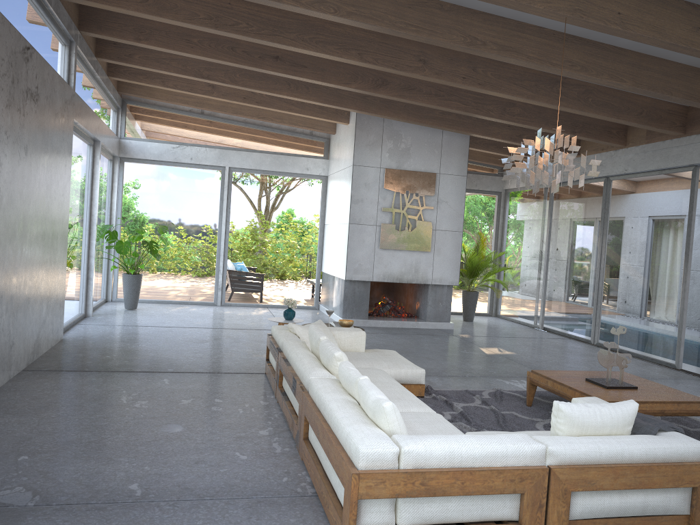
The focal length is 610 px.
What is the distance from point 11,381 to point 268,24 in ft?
14.6

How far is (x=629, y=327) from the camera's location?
9.14 m

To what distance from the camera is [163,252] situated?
11.5 metres

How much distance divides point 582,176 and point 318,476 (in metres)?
3.14

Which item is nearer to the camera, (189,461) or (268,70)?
(189,461)

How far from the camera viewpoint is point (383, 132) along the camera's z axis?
1014cm

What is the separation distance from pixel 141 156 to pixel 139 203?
0.86 meters

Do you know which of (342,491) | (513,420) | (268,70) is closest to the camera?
(342,491)

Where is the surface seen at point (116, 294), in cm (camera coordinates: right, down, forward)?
(-435, 60, 1129)

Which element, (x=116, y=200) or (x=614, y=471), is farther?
(x=116, y=200)

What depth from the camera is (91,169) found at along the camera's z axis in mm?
9115

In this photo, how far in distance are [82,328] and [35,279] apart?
2.34 metres

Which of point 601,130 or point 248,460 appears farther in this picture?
point 601,130

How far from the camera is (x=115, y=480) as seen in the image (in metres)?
3.43

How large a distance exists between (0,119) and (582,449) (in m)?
4.75

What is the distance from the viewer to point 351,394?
3.64 meters

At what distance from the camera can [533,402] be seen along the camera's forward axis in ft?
19.1

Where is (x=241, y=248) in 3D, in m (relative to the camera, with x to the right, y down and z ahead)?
(-2.11, -0.27, 11.82)

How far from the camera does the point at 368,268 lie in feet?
33.5

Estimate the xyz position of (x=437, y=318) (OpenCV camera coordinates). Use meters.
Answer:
(1.53, 0.98, 10.67)

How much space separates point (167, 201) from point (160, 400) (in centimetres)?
703

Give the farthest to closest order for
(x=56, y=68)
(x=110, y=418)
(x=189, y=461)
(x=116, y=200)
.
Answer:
(x=116, y=200) → (x=56, y=68) → (x=110, y=418) → (x=189, y=461)

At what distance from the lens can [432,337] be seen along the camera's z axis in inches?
375
